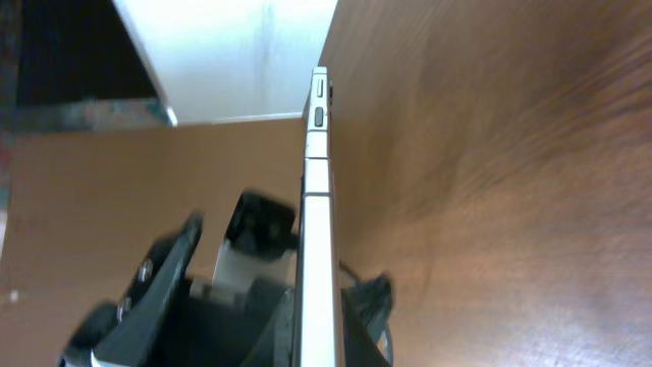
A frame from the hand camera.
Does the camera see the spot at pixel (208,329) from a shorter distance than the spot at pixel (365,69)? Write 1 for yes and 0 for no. 1
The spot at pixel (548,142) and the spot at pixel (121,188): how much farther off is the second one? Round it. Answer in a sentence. I'd say 64 cm.
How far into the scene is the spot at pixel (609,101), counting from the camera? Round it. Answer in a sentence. I'd estimate 19 cm.
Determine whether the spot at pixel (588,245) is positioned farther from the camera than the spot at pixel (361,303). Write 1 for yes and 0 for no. 1
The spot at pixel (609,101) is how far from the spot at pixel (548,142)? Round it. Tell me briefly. Around 4 cm, point to point.
